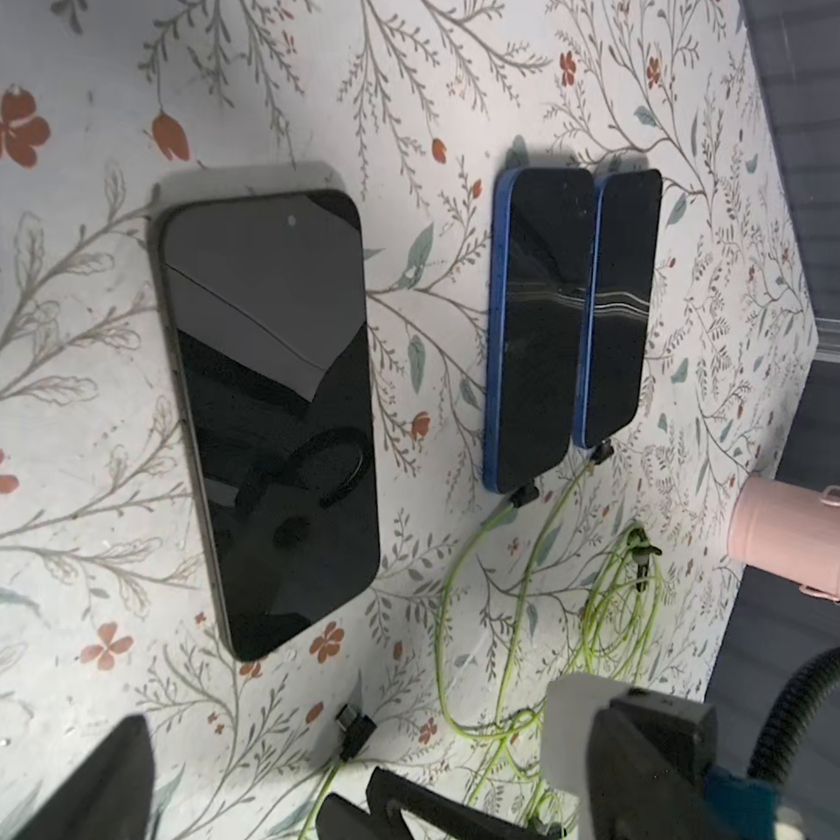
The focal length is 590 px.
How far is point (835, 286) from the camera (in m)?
0.693
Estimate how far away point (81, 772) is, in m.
0.080
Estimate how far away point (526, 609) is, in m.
0.355
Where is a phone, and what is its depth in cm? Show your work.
Location: (543, 199)
Edges: (531, 480), (545, 168)
Size in the image = √((545 − 531)² + (480 − 168)²) = 312 px
True size ≈ 14.6 cm
Depth = focal length × true size / size in the image = 590 × 14.6 / 312 = 27.6 cm
